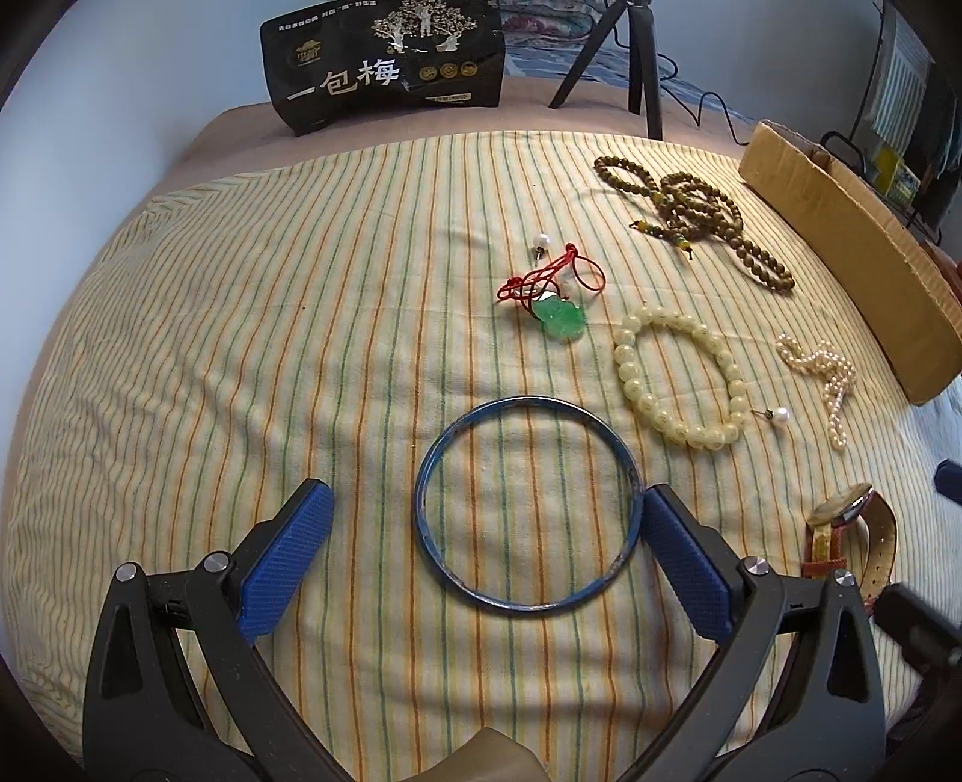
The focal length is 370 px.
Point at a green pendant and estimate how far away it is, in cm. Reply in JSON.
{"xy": [563, 319], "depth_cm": 14.1}
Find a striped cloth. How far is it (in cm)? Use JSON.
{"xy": [269, 329], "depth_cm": 13.9}
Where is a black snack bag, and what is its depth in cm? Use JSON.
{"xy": [376, 69], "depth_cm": 23.9}
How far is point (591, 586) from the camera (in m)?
0.093
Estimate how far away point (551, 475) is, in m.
0.111
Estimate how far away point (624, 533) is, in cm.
10.1
